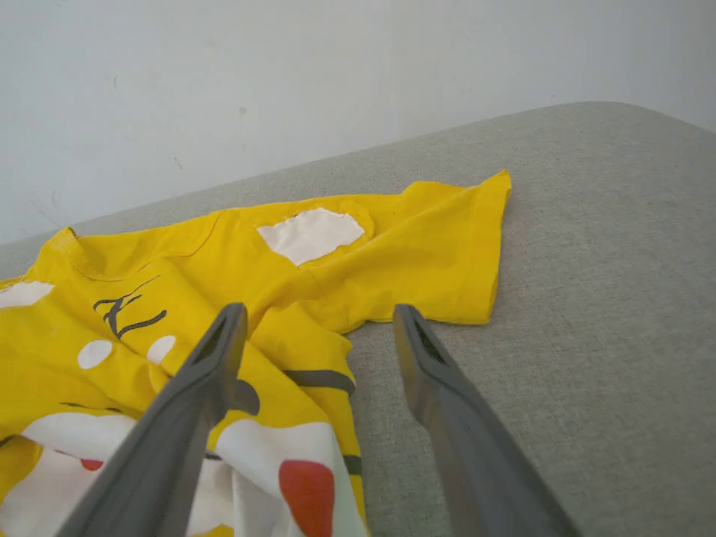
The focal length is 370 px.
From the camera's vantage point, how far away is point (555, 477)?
136 millimetres

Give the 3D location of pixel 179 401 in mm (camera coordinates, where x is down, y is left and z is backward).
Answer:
(26, 35, -69)

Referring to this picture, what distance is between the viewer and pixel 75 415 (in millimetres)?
144

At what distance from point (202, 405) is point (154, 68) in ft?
1.77

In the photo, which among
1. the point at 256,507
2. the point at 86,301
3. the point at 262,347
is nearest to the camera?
the point at 256,507

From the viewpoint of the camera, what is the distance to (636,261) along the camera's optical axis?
20.2 cm

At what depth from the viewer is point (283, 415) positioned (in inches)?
5.07

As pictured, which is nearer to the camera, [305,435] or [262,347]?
[305,435]

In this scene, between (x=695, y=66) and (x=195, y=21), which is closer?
(x=195, y=21)

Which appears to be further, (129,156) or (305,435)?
(129,156)

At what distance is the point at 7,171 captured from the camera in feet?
1.69

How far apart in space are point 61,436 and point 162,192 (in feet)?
1.67

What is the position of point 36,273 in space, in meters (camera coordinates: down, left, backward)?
(0.004, 0.269, -0.280)

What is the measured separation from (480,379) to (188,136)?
20.73 inches

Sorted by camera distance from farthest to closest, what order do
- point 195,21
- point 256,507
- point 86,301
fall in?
point 195,21 → point 86,301 → point 256,507

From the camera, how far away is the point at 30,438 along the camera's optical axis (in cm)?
14.4

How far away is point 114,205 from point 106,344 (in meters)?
0.50

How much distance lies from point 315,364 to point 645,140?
1.074 ft

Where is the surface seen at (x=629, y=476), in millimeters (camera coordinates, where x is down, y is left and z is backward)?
(72, -94, -133)

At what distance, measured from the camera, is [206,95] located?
49.0 centimetres

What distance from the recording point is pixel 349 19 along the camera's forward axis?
0.46 metres

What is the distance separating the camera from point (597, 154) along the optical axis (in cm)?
29.9

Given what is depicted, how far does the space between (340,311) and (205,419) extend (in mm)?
120
